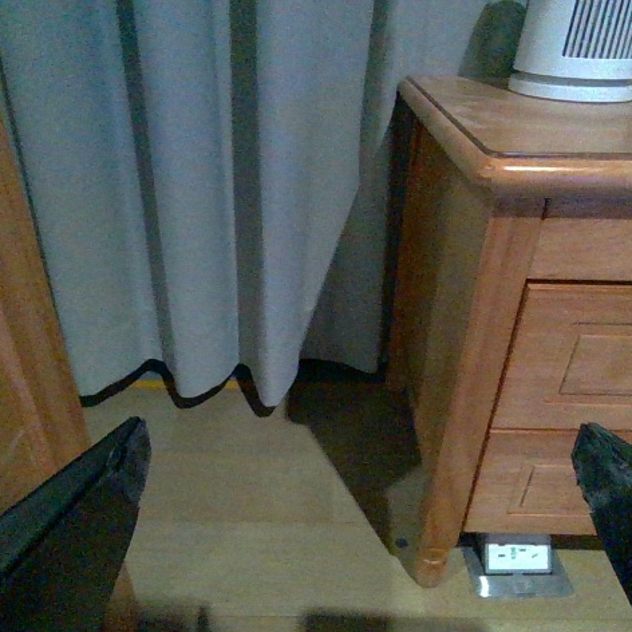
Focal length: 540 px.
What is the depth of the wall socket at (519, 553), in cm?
65.6
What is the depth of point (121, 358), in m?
0.853
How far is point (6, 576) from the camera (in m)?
0.064
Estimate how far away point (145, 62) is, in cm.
59.7
